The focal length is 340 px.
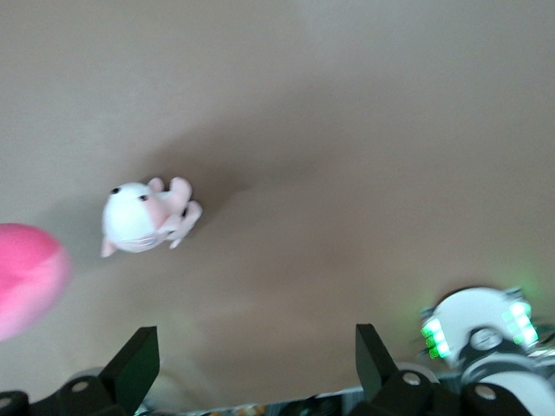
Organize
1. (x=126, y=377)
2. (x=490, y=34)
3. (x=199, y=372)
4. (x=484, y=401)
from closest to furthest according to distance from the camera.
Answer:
1. (x=484, y=401)
2. (x=126, y=377)
3. (x=490, y=34)
4. (x=199, y=372)

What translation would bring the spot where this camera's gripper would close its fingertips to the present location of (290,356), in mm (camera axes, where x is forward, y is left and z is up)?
(668, -37, -307)

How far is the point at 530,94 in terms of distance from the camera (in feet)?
1.574

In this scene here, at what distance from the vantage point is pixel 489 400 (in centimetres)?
9.1

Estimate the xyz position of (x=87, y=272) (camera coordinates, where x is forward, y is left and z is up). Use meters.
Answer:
(0.816, 0.472, -0.155)

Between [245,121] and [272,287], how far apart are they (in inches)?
14.26

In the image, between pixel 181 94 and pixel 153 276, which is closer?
pixel 181 94

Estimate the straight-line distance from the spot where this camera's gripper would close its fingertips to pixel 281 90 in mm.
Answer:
449

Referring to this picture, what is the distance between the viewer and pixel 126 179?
26.25 inches

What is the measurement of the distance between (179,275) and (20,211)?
1.279 feet

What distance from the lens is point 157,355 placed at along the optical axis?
14.9cm

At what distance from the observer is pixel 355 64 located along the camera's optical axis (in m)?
0.501

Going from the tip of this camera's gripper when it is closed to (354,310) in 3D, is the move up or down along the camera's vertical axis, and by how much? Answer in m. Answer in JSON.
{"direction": "down", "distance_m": 0.160}

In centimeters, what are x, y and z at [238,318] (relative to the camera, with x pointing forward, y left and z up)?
(80.0, 9.7, -26.1)

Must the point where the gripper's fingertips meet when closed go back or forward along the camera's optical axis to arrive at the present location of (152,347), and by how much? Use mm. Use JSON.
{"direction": "back", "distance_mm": 20}

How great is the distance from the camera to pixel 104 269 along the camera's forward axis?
0.801 metres

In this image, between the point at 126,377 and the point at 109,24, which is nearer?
the point at 126,377

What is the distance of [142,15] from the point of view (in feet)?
1.700

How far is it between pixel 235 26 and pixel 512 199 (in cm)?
52.8

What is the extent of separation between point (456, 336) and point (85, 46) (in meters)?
0.823

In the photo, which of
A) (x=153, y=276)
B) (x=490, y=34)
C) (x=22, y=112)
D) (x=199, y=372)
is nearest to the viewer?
(x=490, y=34)

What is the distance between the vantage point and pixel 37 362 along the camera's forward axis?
3.445ft

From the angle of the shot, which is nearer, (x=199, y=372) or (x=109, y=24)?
(x=109, y=24)

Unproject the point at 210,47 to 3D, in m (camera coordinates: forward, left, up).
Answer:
(0.523, 0.109, 0.255)

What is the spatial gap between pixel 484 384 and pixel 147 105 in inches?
24.20

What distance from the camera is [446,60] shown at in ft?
1.568

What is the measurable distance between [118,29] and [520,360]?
0.828 meters
